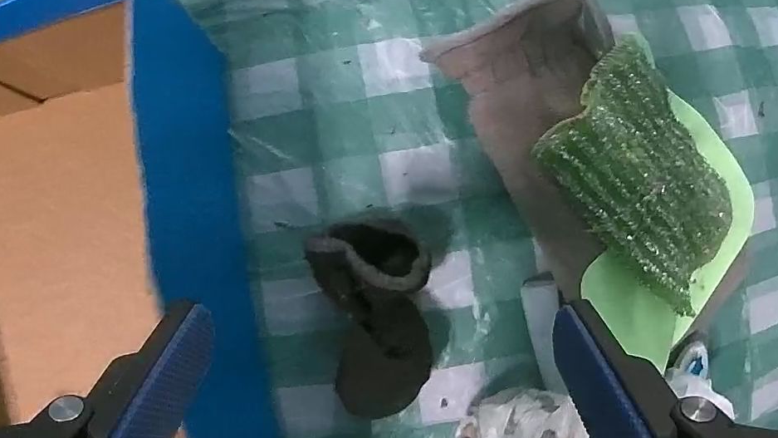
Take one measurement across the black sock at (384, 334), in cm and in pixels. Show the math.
Actual size: about 9.1 cm
Endpoints: (359, 219), (402, 411)
Apparent size = sqrt((402 - 359)^2 + (411 - 219)^2) = 197 px
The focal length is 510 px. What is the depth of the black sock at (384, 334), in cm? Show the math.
Distance from the camera = focal length * actual size / apparent size = 510 * 9.1 / 197 = 23.6 cm
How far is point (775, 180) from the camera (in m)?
0.253
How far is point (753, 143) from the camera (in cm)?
25.7
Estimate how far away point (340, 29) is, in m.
0.271
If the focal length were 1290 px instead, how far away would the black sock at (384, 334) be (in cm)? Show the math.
Distance from the camera = focal length * actual size / apparent size = 1290 * 9.1 / 197 = 59.6 cm
